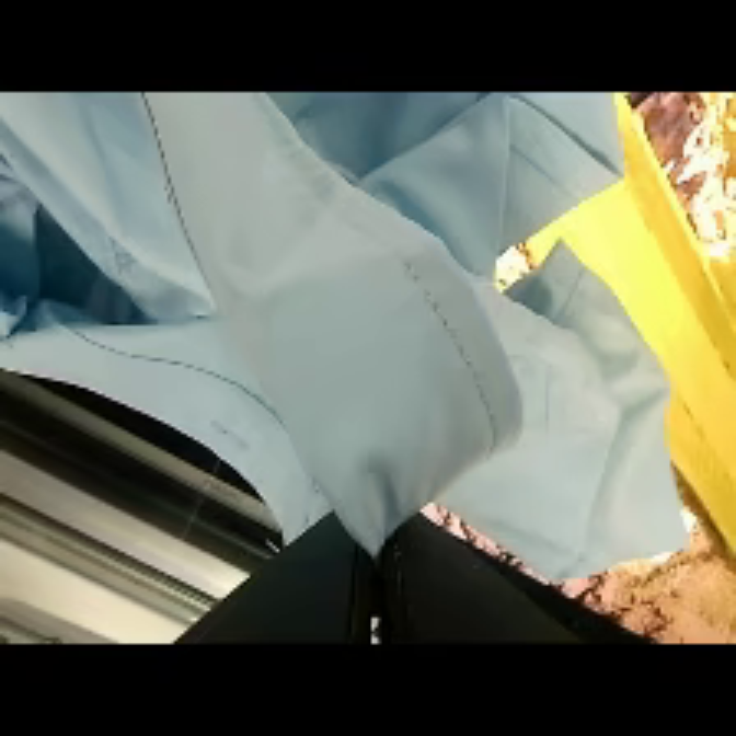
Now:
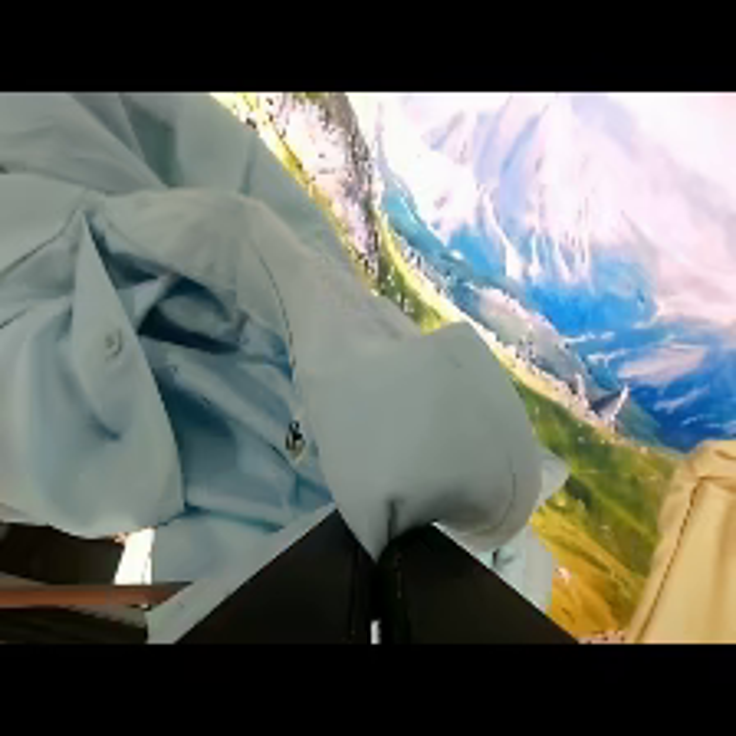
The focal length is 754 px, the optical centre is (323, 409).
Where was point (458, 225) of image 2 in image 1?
out of view
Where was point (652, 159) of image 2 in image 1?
out of view
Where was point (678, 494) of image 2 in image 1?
out of view
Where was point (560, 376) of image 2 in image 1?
out of view
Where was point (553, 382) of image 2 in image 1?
out of view
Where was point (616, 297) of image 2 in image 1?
out of view
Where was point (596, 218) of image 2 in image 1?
out of view
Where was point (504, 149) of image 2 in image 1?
out of view
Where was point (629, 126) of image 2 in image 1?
out of view
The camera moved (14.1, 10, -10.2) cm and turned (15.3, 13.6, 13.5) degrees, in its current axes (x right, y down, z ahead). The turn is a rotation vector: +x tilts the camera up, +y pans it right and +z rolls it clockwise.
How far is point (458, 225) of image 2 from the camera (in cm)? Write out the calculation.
Same point in image 1: out of view, so can't triangulate
Estimated depth ≈ 54.4 cm
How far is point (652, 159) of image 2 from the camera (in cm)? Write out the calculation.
Same point in image 1: out of view, so can't triangulate
Estimated depth ≈ 57.0 cm
